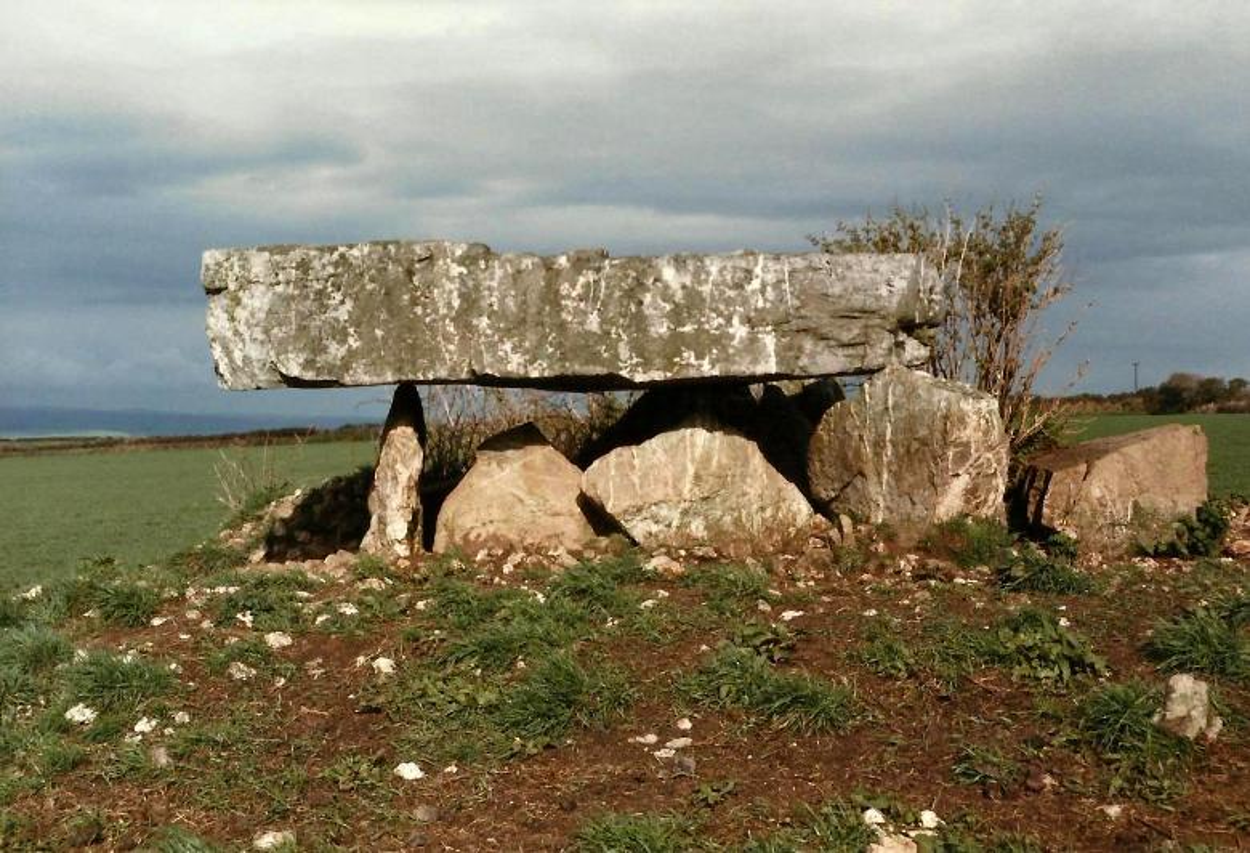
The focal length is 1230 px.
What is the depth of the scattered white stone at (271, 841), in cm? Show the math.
Edge pixels: (252, 847), (294, 834)
Actual size: about 23.7 cm
Size in the image = sqrt((294 - 252)^2 + (847 - 834)^2) = 44 px
Depth = focal length * actual size / size in the image = 1230 * 23.7 / 44 = 662.5 cm
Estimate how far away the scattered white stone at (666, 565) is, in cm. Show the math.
Edge pixels: (644, 562), (684, 568)
Actual size: about 34.7 cm
Size in the image = sqrt((684 - 644)^2 + (568 - 562)^2) = 40 px
Depth = focal length * actual size / size in the image = 1230 * 34.7 / 40 = 1067.0 cm
